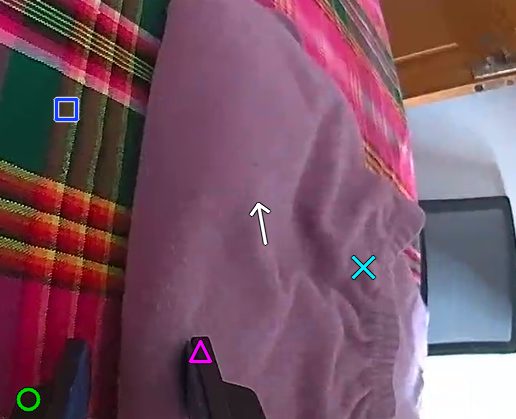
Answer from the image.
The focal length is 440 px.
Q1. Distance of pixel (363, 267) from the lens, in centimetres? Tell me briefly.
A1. From the lens, pixel (363, 267) is about 23.3cm away.

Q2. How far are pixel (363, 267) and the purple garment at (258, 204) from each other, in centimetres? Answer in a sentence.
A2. Going straight from pixel (363, 267) to the purple garment at (258, 204) covers 9.3cm.

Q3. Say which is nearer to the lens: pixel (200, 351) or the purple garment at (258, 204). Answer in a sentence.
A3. Comparing pixel (200, 351) and the purple garment at (258, 204), the smaller distance from the camera belongs to pixel (200, 351).

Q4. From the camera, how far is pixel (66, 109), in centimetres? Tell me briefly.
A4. The depth at pixel (66, 109) is 12.2cm.

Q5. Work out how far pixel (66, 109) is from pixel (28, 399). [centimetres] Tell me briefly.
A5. Pixel (28, 399) lies at a distance from pixel (66, 109) of about 8.5cm.

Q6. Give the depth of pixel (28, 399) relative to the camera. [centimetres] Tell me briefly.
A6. Pixel (28, 399) has a depth from the camera of 7.9cm.

